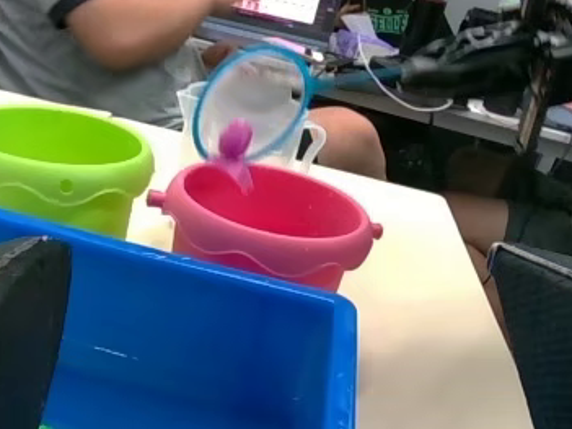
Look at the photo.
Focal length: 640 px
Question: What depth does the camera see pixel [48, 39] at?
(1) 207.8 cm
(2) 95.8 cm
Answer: 2

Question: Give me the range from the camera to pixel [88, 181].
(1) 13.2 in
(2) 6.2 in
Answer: 1

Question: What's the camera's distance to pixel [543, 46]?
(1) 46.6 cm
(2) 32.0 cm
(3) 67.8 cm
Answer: 2

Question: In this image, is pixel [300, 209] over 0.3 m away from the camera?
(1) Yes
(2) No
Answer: 1

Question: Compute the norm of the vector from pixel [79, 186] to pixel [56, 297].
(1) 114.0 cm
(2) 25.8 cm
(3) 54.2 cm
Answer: 2

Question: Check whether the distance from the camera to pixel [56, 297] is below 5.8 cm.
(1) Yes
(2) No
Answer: 2

